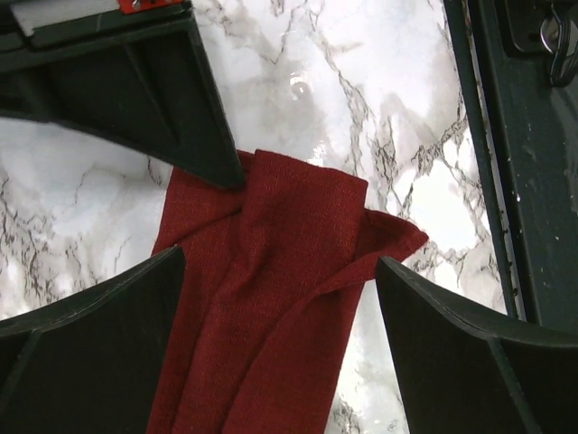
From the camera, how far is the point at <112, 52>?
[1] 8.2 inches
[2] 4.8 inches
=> [2]
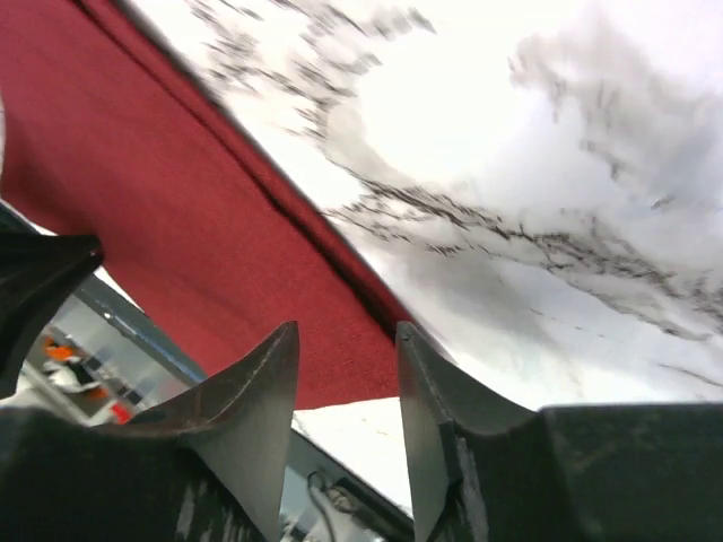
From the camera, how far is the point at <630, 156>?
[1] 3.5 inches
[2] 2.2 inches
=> [1]
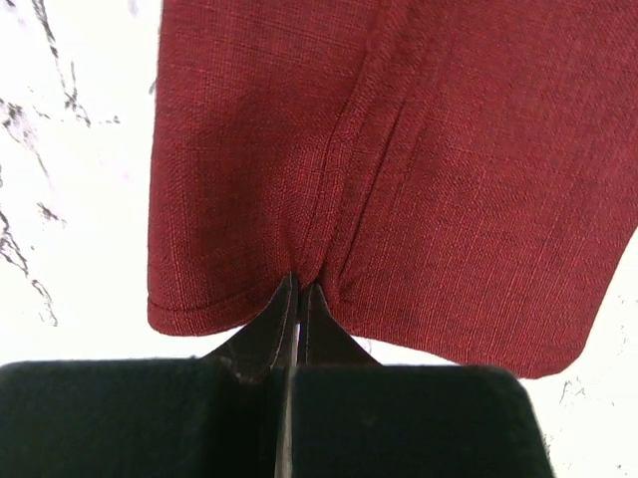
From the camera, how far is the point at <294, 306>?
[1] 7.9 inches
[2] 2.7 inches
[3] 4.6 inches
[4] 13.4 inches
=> [3]
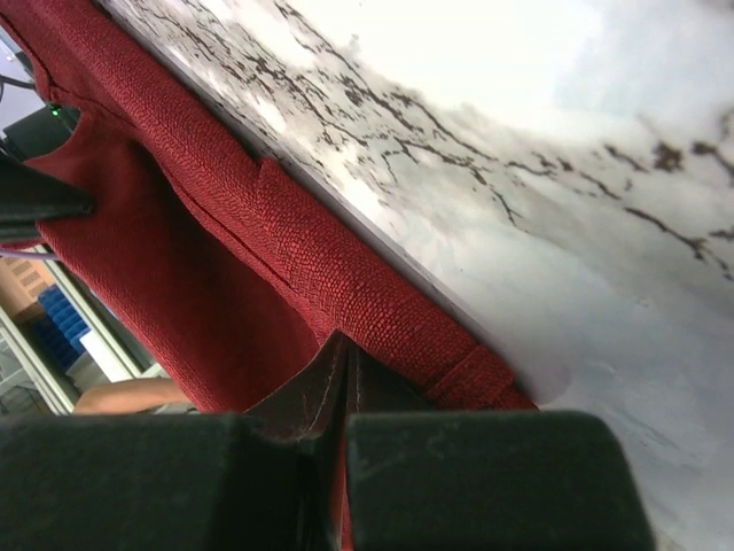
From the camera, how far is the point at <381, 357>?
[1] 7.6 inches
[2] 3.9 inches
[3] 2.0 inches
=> [2]
